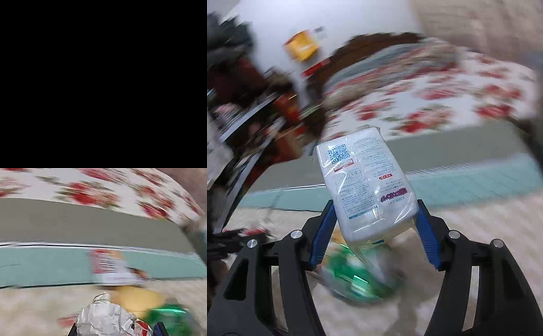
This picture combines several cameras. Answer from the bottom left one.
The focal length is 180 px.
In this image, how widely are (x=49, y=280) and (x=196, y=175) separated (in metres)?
1.379

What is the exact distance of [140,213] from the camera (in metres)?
0.694

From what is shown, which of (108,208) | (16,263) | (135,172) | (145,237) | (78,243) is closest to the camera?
(16,263)

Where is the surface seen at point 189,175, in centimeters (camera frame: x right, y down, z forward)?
(65.1, -63.4, 122.9)

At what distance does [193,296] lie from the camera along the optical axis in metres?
0.362

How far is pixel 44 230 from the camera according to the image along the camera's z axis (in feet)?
1.081

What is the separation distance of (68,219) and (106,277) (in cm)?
17.1

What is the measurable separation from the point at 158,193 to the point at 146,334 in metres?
1.032

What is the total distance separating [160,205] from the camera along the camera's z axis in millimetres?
868

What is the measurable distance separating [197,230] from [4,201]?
0.695 m

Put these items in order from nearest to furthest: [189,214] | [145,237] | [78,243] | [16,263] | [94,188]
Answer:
[16,263], [78,243], [145,237], [94,188], [189,214]

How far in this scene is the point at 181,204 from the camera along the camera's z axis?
3.442 ft

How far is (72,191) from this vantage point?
2.072 ft

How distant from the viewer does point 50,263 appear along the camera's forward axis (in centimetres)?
27.4

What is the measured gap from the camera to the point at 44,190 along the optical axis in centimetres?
57.2

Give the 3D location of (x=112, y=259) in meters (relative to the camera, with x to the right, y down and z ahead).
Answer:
(0.015, 0.012, 0.322)

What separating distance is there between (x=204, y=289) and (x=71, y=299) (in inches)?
13.47

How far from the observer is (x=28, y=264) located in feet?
0.837

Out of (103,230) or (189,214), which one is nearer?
(103,230)

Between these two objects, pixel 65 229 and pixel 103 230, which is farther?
pixel 103 230

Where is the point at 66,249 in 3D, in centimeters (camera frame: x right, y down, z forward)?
(-6.5, -0.5, 31.0)

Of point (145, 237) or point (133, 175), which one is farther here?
point (133, 175)

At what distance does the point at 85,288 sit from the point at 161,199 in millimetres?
835
